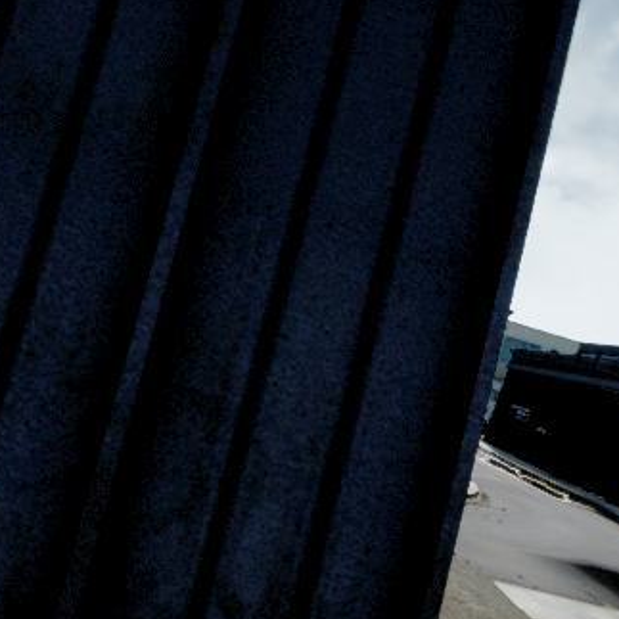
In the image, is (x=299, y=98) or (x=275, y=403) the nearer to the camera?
(x=275, y=403)

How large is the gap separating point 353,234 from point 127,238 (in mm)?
973

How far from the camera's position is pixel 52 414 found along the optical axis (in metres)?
2.35

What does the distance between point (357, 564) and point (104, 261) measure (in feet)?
5.45

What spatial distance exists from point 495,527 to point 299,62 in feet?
60.1

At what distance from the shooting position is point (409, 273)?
2.84 meters

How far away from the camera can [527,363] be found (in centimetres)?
4407

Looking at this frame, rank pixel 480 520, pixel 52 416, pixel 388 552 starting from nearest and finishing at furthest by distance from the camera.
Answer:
pixel 52 416 → pixel 388 552 → pixel 480 520

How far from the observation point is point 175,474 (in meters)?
2.41

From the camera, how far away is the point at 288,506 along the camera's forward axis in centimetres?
249

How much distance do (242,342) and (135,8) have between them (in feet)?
4.87

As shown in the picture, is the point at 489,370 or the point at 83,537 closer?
the point at 83,537

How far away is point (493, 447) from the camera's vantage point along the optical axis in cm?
4366

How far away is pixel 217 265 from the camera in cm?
265

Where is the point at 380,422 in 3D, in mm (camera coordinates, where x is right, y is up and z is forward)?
(304, -503, 2658)

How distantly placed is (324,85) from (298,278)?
0.87m

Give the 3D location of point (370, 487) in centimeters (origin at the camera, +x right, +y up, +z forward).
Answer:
(26, -78, 259)

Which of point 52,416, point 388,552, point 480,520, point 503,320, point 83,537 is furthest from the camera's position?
point 480,520

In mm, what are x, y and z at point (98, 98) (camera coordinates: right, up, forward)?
(-891, 856, 2687)

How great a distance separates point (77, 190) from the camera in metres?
2.58

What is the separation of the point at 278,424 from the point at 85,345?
0.86 meters

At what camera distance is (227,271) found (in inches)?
104

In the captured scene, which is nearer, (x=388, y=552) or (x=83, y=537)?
(x=83, y=537)
